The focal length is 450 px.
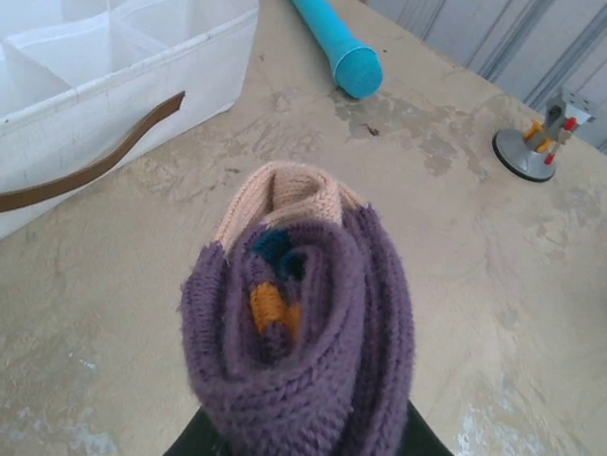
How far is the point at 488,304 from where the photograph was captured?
1.207ft

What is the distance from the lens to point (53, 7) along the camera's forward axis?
32.2cm

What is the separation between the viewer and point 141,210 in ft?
1.074

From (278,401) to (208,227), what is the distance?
28.5cm

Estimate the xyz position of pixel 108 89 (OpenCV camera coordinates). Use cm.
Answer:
(-11.2, -8.0, 25.4)

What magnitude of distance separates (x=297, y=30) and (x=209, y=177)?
254 millimetres

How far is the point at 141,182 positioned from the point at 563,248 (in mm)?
389

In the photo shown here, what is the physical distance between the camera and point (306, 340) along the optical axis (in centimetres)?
7.1

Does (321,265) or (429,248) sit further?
(429,248)

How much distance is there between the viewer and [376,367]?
0.232ft

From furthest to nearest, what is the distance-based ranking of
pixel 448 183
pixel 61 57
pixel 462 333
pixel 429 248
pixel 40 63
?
1. pixel 448 183
2. pixel 429 248
3. pixel 462 333
4. pixel 61 57
5. pixel 40 63

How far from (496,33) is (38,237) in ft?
1.893

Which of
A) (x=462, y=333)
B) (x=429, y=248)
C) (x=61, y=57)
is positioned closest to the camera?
(x=61, y=57)

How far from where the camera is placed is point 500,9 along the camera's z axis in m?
0.560

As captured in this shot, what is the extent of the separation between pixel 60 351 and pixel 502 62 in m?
0.607

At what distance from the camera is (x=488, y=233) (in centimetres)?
41.4

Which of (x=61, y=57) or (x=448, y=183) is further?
(x=448, y=183)

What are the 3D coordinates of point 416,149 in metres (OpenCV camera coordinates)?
(0.115, -0.080, 0.455)

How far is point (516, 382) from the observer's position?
0.334 meters

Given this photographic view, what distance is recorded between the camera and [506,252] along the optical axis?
1.336 feet

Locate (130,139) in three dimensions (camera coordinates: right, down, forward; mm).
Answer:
(-115, -58, 294)

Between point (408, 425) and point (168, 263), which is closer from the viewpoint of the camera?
point (408, 425)

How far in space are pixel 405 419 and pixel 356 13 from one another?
601 mm
